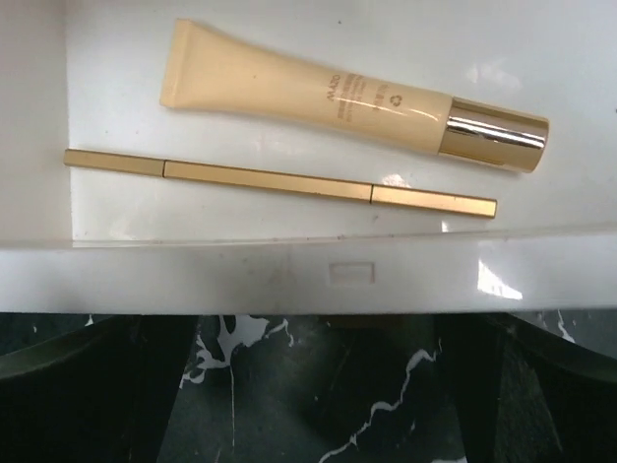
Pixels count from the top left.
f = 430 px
Operator: To push the shiny gold cap seen at (497, 137) closer to the slim beige makeup tube seen at (227, 76), which way in the camera image should the gripper shove it, right or left?
Robot: Left
Operator: If the shiny gold cap seen at (497, 137) were slid straight toward the slim beige makeup tube seen at (227, 76), would it move left or right across the image?
Robot: Left
